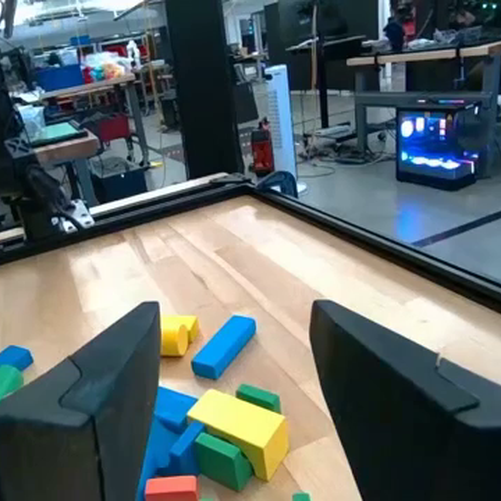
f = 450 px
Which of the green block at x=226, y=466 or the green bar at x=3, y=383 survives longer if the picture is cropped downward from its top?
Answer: The green block.
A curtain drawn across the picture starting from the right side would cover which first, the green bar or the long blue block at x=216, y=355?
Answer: The long blue block.
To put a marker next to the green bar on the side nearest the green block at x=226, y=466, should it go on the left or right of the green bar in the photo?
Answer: Right.
